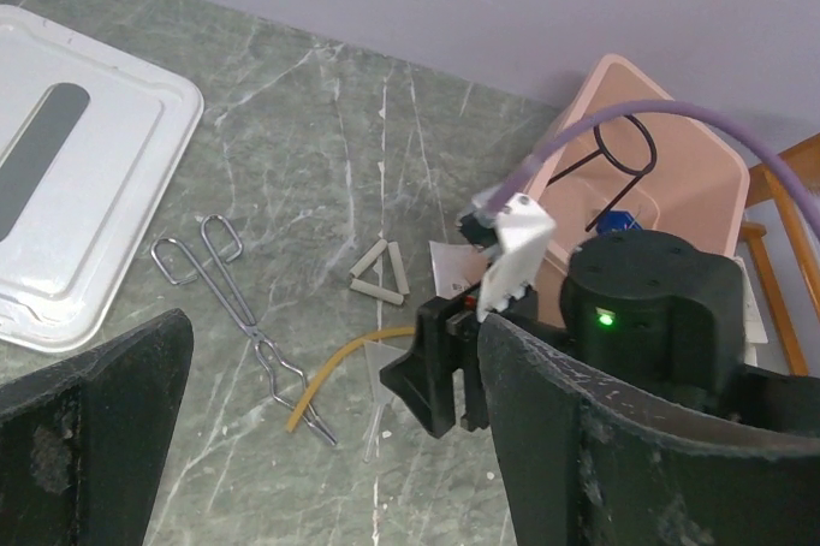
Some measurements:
**left or right of the jaws: the small white packet at (456, 260)**
right

**Please report the left/right offset of the white lid at (21, 288) from the gripper. I need it in cm.**
25.7 centimetres left

**depth from camera for the white lid at (21, 288)
I need it in cm.**
approximately 40.3 centimetres

**Along the gripper's pointing direction, how far is the fingertip plane from the small white packet at (456, 260)? I need it in cm.**
approximately 27.8 centimetres

